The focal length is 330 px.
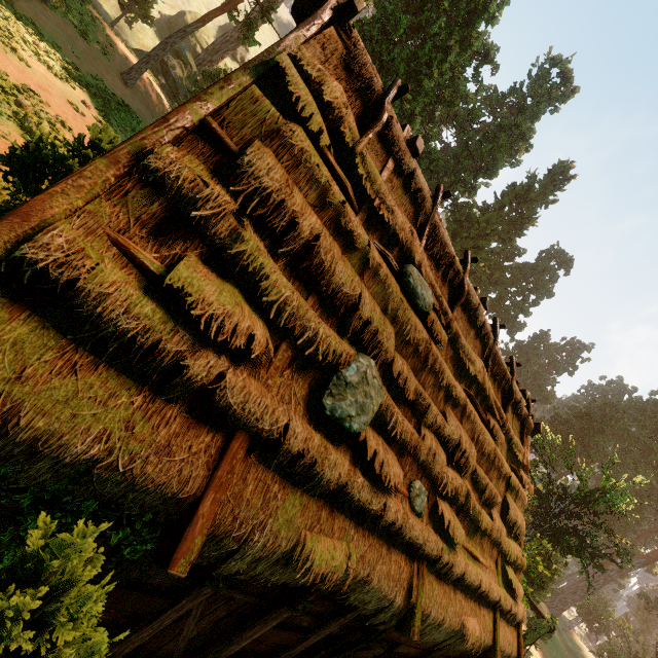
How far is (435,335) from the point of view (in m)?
5.76

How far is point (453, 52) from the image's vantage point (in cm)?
2475

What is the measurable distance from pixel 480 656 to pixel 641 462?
62408mm

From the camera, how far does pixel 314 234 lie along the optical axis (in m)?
3.68

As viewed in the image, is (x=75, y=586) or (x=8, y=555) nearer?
(x=75, y=586)

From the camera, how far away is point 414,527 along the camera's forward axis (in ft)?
15.5

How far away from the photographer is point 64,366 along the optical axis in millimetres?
2061

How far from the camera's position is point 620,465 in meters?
50.9

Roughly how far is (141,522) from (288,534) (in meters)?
1.32

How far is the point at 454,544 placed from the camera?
5887 millimetres

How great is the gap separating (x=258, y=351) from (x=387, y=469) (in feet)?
7.95

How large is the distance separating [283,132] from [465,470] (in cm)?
654

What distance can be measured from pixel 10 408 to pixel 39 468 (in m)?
0.46

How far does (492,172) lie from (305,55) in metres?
44.2

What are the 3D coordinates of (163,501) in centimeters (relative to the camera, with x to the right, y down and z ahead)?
(-122, 128, 244)

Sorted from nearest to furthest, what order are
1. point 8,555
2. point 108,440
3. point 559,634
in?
point 108,440, point 8,555, point 559,634

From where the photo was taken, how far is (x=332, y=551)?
354 centimetres

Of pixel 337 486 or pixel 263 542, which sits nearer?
pixel 263 542

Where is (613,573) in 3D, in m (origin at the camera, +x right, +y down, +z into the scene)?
(37.21, 31.96, 43.06)

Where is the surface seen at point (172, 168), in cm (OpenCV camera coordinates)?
(-122, -126, 257)

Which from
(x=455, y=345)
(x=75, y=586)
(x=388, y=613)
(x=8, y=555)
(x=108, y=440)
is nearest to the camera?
(x=75, y=586)

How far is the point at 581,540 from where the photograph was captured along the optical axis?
2134 centimetres

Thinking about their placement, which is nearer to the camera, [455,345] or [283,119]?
[283,119]
